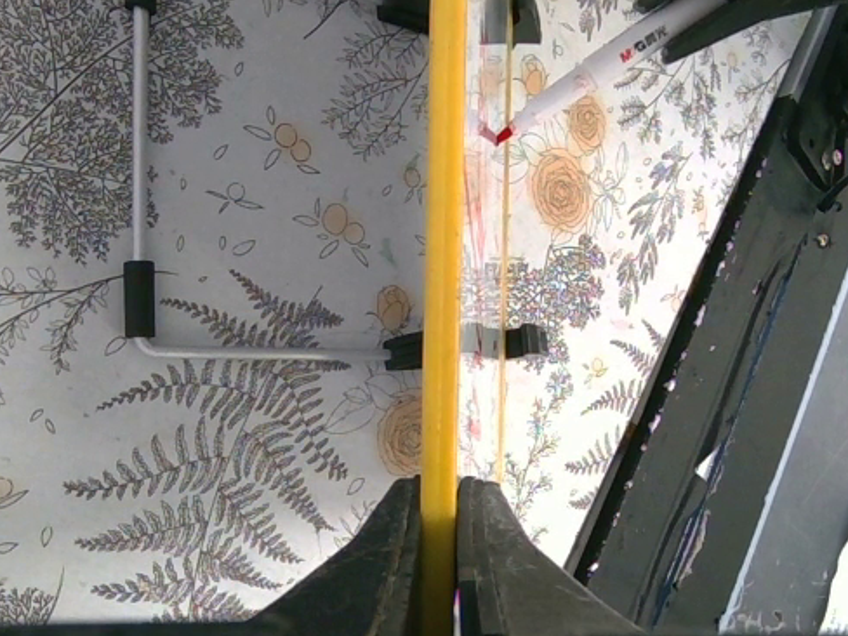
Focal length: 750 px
Question: What side-to-side motion aligns the claw with the marker @ <643, 39>? Measure in m. Answer in a sentence.
Answer: Relative to the jaws, the side-to-side position of the marker @ <643, 39> is 0.06 metres right.

Question: Would moving the gripper 0.3 metres in its pointing direction leave it still before the marker @ <643, 39>?
Answer: no

